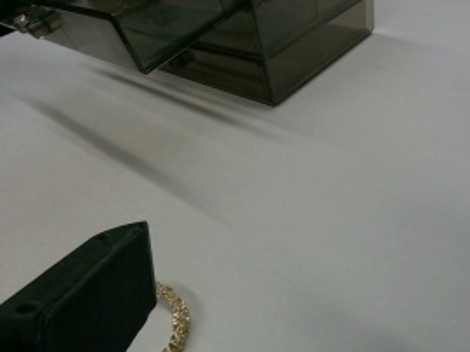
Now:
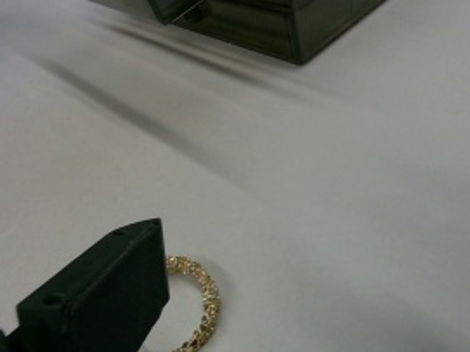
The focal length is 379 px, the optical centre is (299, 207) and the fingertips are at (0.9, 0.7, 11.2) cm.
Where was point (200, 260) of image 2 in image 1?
[172, 285]
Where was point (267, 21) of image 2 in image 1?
[244, 67]
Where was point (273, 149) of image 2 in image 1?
[246, 183]
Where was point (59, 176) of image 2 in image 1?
[46, 209]
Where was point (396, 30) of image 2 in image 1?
[361, 74]
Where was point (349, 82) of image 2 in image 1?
[318, 121]
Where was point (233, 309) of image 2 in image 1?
[202, 329]
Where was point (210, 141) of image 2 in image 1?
[189, 176]
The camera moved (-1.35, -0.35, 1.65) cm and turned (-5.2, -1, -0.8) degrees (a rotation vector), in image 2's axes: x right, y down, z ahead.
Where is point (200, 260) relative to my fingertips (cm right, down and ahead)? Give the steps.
Match in image 1: (172, 285)
Lens distortion: small
With the camera's turn undone = (172, 285) rotated by (5.2, 1, 0.8) degrees = (180, 248)
Disparity in x = 180 - 200 = -20 px
Pixels from centre = 180 - 299 = -119 px
Depth = (focal length × move right - pixels from centre × move ahead) / disparity = (379 × (-1.35) - (-119) × 1.65) / (-20) = (-511.65 - (-196.35)) / (-20) = -315.3 / (-20) = 15.8 cm
Right of the camera = (x - centre x) × depth / focal length = (200 - 299) × 15.8 / 379 = -4.1 cm
Down from the camera = (y - centre y) × depth / focal length = (260 - 207) × 15.8 / 379 = 2.2 cm
Offset = (right, down, depth) - fingertips = (-4.1, 2.2, 15.8) - (0.9, 0.7, 11.2) = (-5.0, 1.5, 4.6) cm
Between the fingers? no
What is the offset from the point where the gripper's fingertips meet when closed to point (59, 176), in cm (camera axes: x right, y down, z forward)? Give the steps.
Match in image 1: (46, 209)
Lens distortion: small
With the camera's turn undone = (46, 209) rotated by (5.2, 1, 0.8) degrees = (55, 171)
Disparity in y = 171 - 176 = -5 px, too small to triangulate
Depth by eye ≈ 22.3 cm
Right of the camera ≈ -14.3 cm
Down from the camera ≈ -1.9 cm
Offset = (right, down, depth) - fingertips = (-14.3, -1.9, 22.3) - (0.9, 0.7, 11.2) = (-15.2, -2.6, 11.1) cm
Between the fingers? no
